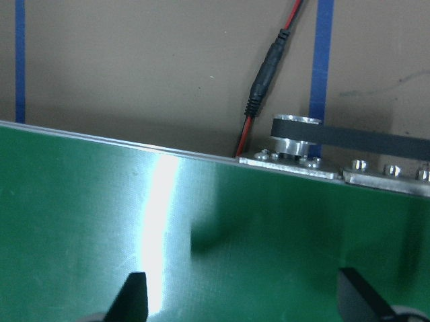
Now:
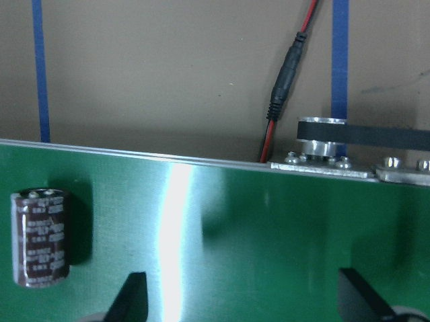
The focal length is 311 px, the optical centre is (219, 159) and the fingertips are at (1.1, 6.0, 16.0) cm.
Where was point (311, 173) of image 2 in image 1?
[278, 171]
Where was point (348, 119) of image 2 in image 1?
[325, 120]
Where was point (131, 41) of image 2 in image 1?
[113, 25]
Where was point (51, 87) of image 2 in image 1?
[29, 66]
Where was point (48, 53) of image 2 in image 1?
[29, 31]
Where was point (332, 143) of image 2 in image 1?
[305, 143]
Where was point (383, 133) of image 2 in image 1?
[357, 136]
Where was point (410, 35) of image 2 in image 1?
[391, 40]
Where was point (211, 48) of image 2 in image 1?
[194, 39]
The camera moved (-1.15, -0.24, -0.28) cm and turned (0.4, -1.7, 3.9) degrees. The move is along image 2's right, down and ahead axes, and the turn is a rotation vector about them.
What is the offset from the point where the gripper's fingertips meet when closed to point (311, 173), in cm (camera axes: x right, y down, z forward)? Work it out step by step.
Match in image 1: (278, 171)
Lens distortion: small
Without the rotation = (278, 171) rotated by (-0.4, 1.7, -3.9) degrees = (288, 169)
Disparity in x = 288 - 311 = -23 px
Pixels from centre = 288 - 219 = 69 px
Depth = (focal length · move right - pixels from centre · move ahead) / disparity = (311 · (-1.15) - 69 · (-0.28)) / (-23) = (-357.65 - (-19.32)) / (-23) = -338.33 / (-23) = 14.7 cm
Right of the camera = (x - centre x) · depth / focal length = (311 - 219) · 14.7 / 311 = 4.3 cm
Down from the camera = (y - centre y) · depth / focal length = (173 - 159) · 14.7 / 311 = 0.7 cm
Offset = (right, down, depth) - fingertips = (4.3, 0.7, 14.7) - (1.1, 6.0, 16.0) = (3.2, -5.3, -1.3) cm
Between the fingers? no
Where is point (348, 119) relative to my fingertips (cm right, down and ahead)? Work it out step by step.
Match in image 1: (325, 120)
Lens distortion: small
Without the rotation = (325, 120) rotated by (-0.4, 1.7, -3.9) degrees = (332, 114)
Disparity in x = 332 - 348 = -16 px
Pixels from centre = 332 - 219 = 113 px
Depth = (focal length · move right - pixels from centre · move ahead) / disparity = (311 · (-1.15) - 113 · (-0.28)) / (-16) = (-357.65 - (-31.64)) / (-16) = -326.01 / (-16) = 20.4 cm
Right of the camera = (x - centre x) · depth / focal length = (348 - 219) · 20.4 / 311 = 8.5 cm
Down from the camera = (y - centre y) · depth / focal length = (119 - 159) · 20.4 / 311 = -2.6 cm
Offset = (right, down, depth) - fingertips = (8.5, -2.6, 20.4) - (1.1, 6.0, 16.0) = (7.4, -8.6, 4.4) cm
Between the fingers? no
